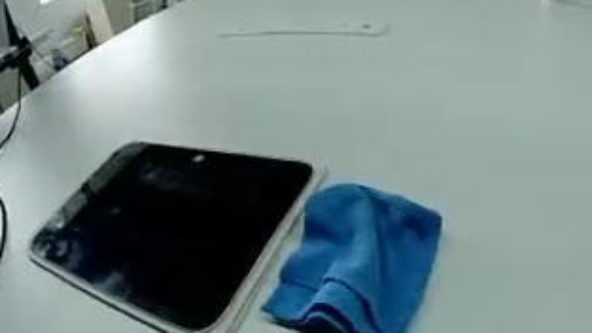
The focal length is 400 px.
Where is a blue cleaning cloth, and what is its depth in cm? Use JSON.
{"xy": [352, 286], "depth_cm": 19.1}
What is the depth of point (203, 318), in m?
0.214
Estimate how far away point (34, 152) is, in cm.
44.8
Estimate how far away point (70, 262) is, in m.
0.268
